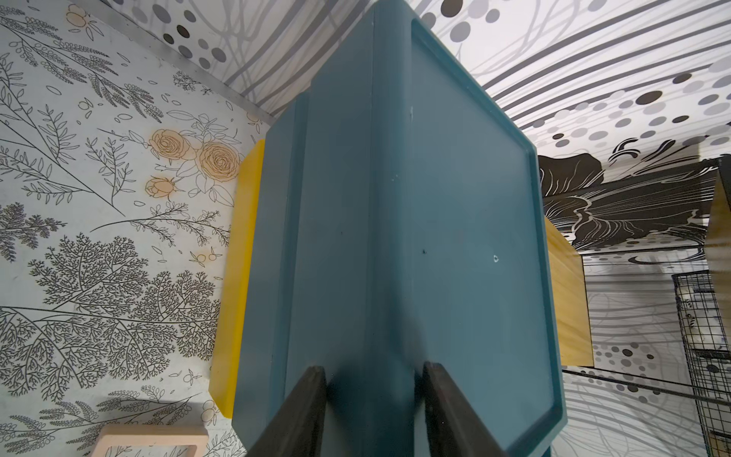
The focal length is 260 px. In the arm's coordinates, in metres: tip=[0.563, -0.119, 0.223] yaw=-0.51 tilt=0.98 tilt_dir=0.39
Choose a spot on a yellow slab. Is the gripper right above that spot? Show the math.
Yellow slab: pixel (224, 364)
Going straight down, the gripper lands at: (370, 374)
Gap right in the picture: about -0.007 m
Gap up in the picture: about -0.023 m (as if seen from straight overhead; perspective puts the point's pixel above the landing spot)
Picture right, in the arm's axes = (cos(yaw), sin(yaw)) = (cos(-0.51), sin(-0.51)) = (0.873, -0.488)
Picture up, in the arm's axes = (-sin(yaw), cos(yaw)) = (0.488, 0.873)
Move = gap right * picture right + gap up * picture up = -0.007 * (0.873, -0.488) + (-0.023) * (0.488, 0.873) = (-0.017, -0.017) m
Goal = tip + move = (0.563, -0.119) + (-0.017, -0.017) = (0.546, -0.136) m
Length of the move = sqrt((-0.017)^2 + (-0.017)^2) = 0.024 m
Lined up (within 0.02 m)? 0.024 >= 0.02, so no
